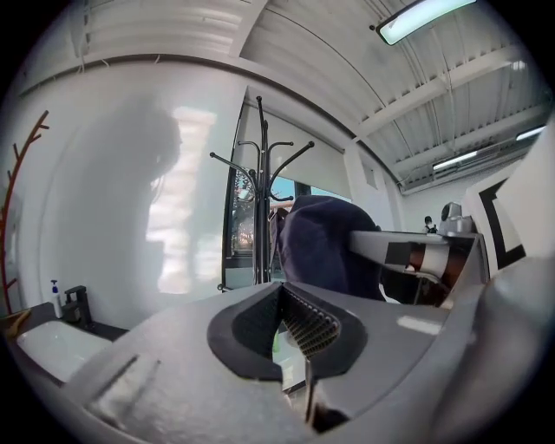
more remote of the stand located at (261, 200) and the cap located at (321, 247)	the stand
farther of pixel (323, 293) and pixel (392, 228)	pixel (392, 228)
depth to pixel (330, 151)	61 inches
